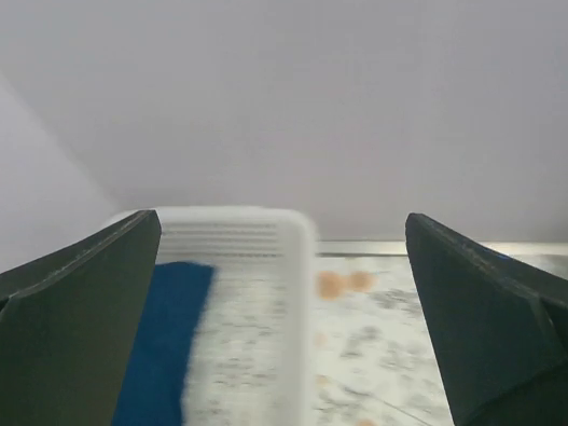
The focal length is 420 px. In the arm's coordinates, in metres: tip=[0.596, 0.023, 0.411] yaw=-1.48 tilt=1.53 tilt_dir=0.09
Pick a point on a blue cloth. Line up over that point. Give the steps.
Blue cloth: at (148, 401)
Where the gripper would land: (330, 404)
Gap right in the image ≈ -0.208 m
Gap up in the image ≈ 0.005 m
Image right, in the arm's axes = (cos(yaw), sin(yaw)) = (cos(-1.48), sin(-1.48)) = (0.091, -0.996)
Image up, in the arm's axes = (-sin(yaw), cos(yaw)) = (0.996, 0.091)
Move = gap right · image right + gap up · image up = -0.208 · (0.091, -0.996) + 0.005 · (0.996, 0.091) = (-0.014, 0.208) m
Target = tip + move = (0.596, 0.023) + (-0.014, 0.208) = (0.582, 0.231) m
Distance to move = √((-0.014)² + 0.208²) = 0.208 m
Lined up to begin with (within 0.02 m)? 0.208 ≥ 0.02, so no
